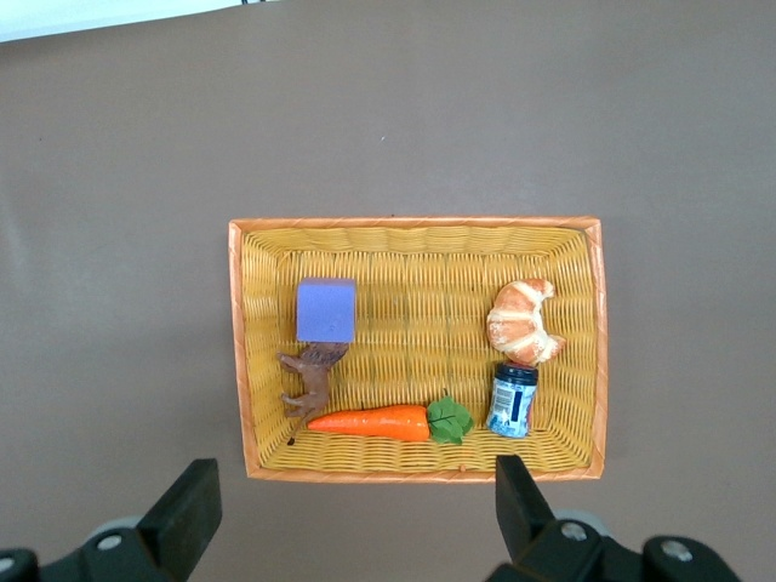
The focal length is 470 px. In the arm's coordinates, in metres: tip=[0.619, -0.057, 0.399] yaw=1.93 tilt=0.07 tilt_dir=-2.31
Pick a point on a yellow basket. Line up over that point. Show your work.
Yellow basket: at (417, 467)
Spot straight below the gripper: (389, 325)
Gap right in the image ≈ 0.031 m
Gap up in the image ≈ -0.154 m
Image right, in the arm's axes = (cos(yaw), sin(yaw)) = (cos(1.93), sin(1.93)) = (-0.352, 0.936)
Image up, in the arm's axes = (-sin(yaw), cos(yaw)) = (-0.936, -0.352)
Move = gap right · image right + gap up · image up = 0.031 · (-0.352, 0.936) + (-0.154) · (-0.936, -0.352) = (0.133, 0.083) m
Goal = tip + move = (0.619, -0.057) + (0.133, 0.083) = (0.752, 0.026) m
Length of the move = √(0.133² + 0.083²) = 0.157 m
Lined up already (within 0.02 m)? 0.157 ≥ 0.02, so no
